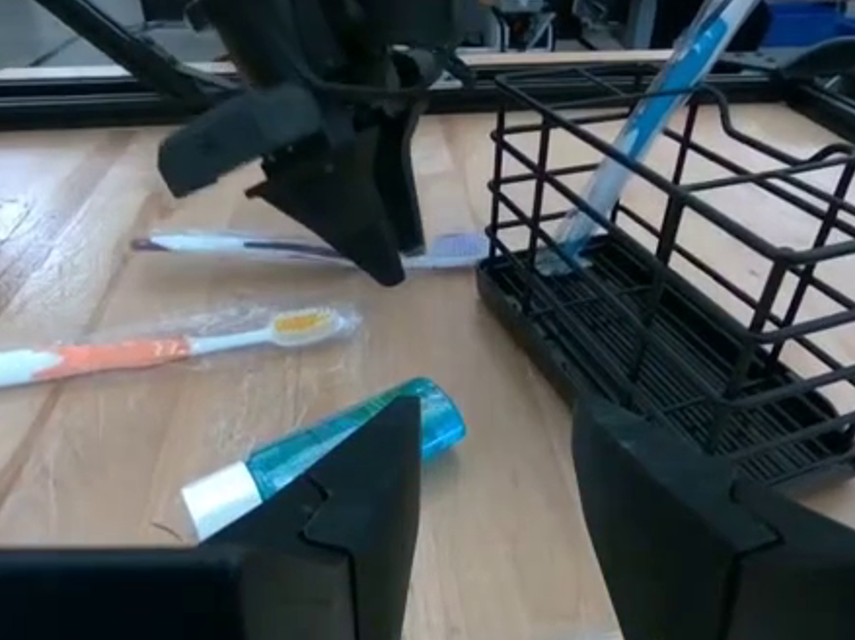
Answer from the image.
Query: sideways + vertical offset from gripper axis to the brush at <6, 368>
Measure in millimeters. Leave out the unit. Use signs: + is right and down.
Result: -181, 52
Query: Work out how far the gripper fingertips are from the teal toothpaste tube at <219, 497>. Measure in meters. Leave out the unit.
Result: 0.113
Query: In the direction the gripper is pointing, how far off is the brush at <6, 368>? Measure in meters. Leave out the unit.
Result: 0.127
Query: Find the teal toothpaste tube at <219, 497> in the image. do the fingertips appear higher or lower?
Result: higher
